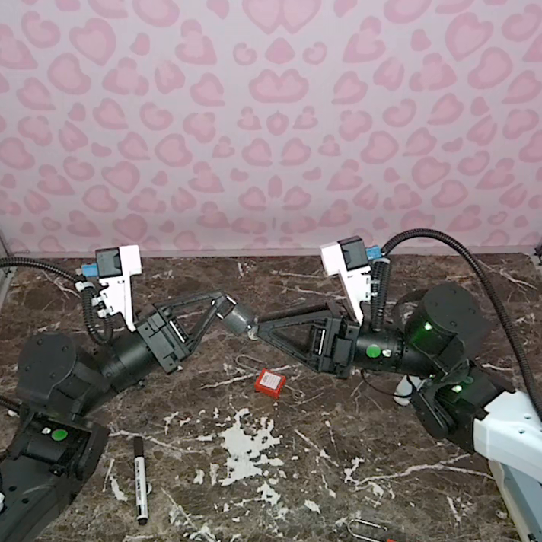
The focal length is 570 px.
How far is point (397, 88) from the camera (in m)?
0.986
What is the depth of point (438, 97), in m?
1.002
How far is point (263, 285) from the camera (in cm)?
117.9
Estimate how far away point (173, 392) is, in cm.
101.6
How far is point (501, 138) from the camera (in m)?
1.061
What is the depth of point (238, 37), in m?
0.924
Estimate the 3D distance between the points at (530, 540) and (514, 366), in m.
0.321
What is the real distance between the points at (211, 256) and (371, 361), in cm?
66.9
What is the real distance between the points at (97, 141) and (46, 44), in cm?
18.7
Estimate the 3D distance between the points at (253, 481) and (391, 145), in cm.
65.9
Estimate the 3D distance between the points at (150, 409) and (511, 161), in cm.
82.8
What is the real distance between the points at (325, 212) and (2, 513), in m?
0.880
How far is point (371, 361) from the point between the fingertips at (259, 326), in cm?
12.9
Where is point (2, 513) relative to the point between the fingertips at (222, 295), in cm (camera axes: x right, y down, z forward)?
-18.6, 19.2, -14.6
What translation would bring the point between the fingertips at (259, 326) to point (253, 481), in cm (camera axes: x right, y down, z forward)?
-0.2, 25.8, 26.8
